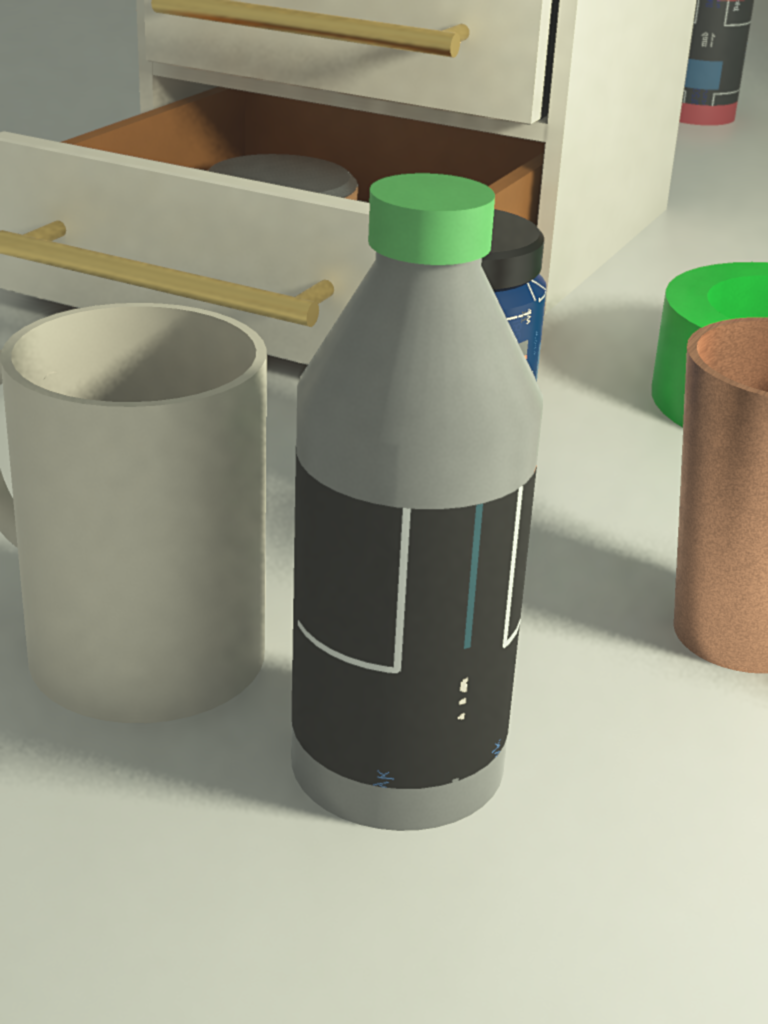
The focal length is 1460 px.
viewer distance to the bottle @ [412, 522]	14.1 in
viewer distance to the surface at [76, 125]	40.7 in
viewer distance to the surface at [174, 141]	31.9 in
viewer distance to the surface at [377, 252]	13.7 in
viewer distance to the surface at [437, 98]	28.2 in
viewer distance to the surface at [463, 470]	13.9 in
